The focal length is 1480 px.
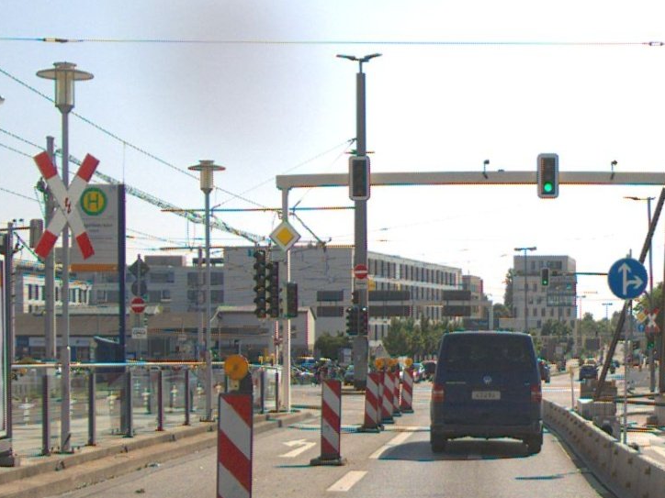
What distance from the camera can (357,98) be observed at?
202ft

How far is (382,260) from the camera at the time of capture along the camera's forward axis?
61091 millimetres

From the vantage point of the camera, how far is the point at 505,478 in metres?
18.8

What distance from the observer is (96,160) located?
61.4 ft

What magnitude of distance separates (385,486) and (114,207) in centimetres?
723

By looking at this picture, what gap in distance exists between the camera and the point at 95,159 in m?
18.7

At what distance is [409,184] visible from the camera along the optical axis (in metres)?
37.4

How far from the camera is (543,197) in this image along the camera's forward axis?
3665 cm

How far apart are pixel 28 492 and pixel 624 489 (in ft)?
21.3

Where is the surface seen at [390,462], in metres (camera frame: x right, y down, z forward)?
(0.85, 2.98, 21.60)

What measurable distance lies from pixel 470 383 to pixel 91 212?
6.36 metres

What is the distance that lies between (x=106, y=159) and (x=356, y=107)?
43262 mm

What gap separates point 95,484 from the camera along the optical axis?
691 inches

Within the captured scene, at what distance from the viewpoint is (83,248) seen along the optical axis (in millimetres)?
22789

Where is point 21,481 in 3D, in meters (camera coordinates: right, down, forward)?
(-3.23, 2.32, 15.81)

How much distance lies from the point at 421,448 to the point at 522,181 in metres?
13.2

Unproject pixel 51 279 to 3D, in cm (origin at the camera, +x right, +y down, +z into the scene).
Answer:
(-1338, 143, 7323)
